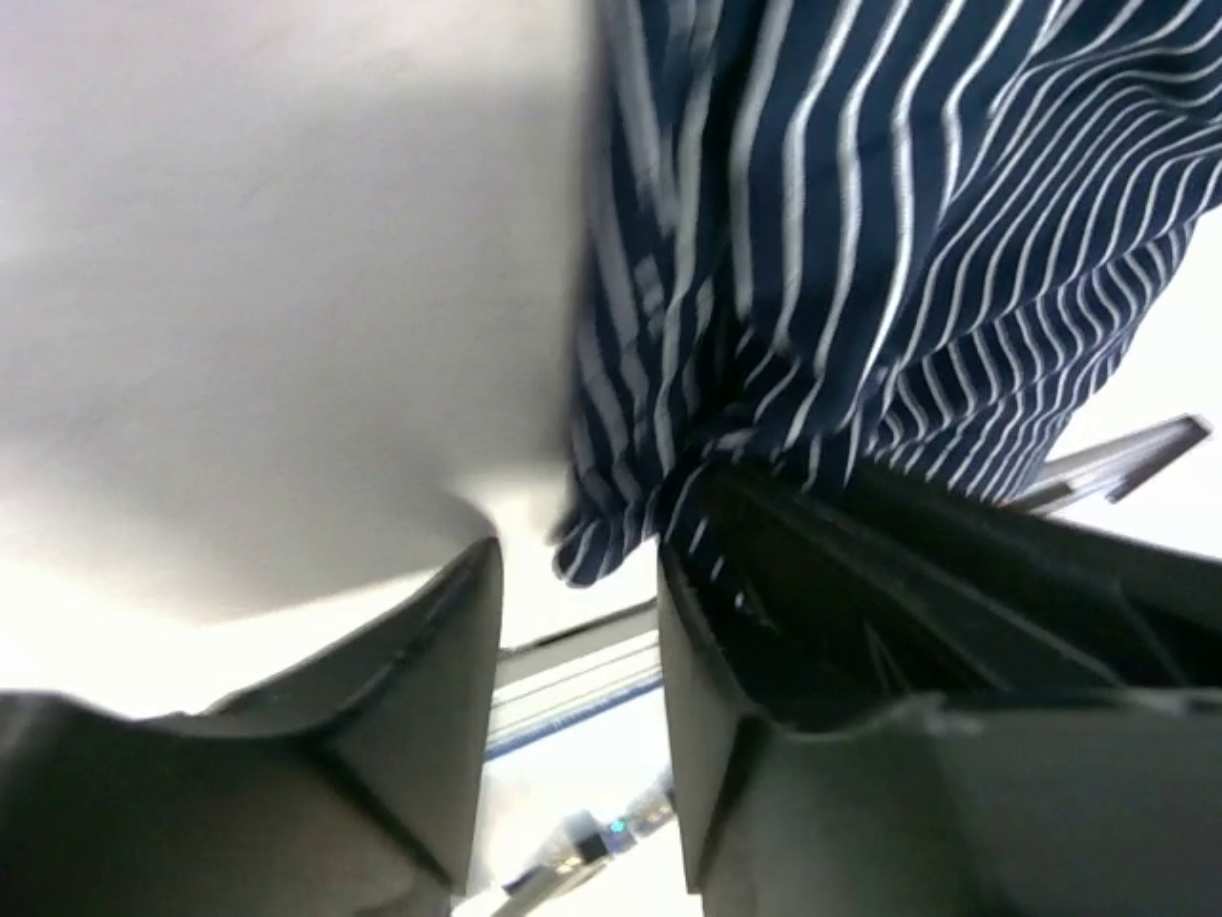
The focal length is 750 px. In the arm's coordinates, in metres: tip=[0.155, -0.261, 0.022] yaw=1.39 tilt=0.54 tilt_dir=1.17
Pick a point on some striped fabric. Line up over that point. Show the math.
Striped fabric: pixel (892, 224)
Going straight down, the gripper lands at: (552, 504)
Offset right in the image: about 0.042 m
Offset up in the image: about 0.071 m
Image right, in the arm's axes = (cos(yaw), sin(yaw)) = (cos(1.39), sin(1.39)) = (0.180, 0.984)
Image up, in the arm's axes = (-sin(yaw), cos(yaw)) = (-0.984, 0.180)
Move = offset right * image right + offset up * image up = 0.042 * (0.180, 0.984) + 0.071 * (-0.984, 0.180) = (-0.062, 0.054) m
New position = tip + move = (0.155, -0.261) + (-0.062, 0.054) = (0.093, -0.207) m
Distance to move = sqrt((-0.062)^2 + 0.054^2) = 0.082 m
Lined up to begin with (within 0.02 m)? 0.082 >= 0.02, so no
